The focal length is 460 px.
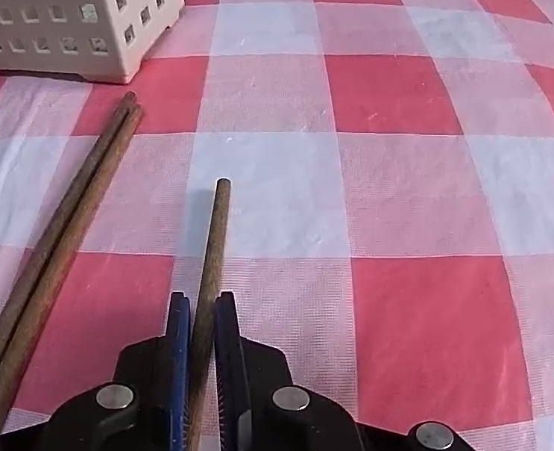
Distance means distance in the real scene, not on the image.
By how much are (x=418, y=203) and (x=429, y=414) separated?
0.243ft

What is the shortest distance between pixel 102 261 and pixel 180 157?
0.052 meters

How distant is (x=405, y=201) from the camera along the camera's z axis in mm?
161

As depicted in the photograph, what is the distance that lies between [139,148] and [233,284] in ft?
0.240

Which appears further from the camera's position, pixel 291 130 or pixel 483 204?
pixel 291 130

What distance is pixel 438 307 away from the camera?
137 millimetres

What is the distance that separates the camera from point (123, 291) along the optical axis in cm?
13.9

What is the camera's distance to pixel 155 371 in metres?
0.088

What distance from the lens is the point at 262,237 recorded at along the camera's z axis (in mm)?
152

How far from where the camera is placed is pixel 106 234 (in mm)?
152

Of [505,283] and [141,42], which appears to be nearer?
[505,283]

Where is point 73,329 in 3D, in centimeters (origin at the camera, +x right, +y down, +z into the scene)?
(-6.2, 3.3, 13.1)

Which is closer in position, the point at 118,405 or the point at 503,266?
the point at 118,405

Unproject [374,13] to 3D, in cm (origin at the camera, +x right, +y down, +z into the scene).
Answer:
(6.0, -12.0, 24.2)

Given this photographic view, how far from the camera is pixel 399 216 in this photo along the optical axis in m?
0.157

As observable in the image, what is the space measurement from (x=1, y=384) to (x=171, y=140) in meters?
0.113

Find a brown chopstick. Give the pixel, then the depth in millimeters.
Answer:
[215, 241], 147 millimeters

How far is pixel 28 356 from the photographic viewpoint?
0.404 feet
